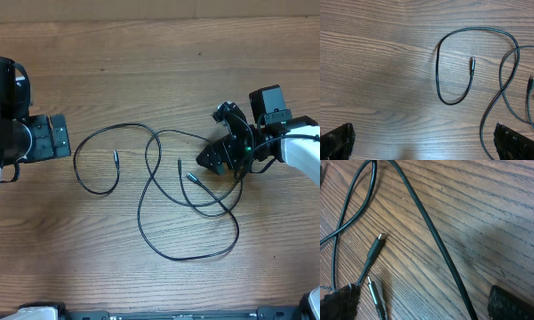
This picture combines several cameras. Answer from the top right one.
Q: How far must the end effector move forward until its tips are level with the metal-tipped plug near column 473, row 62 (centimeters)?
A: 24.6 cm from the fingertips.
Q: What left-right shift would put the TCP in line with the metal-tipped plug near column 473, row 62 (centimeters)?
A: 10.8 cm right or so.
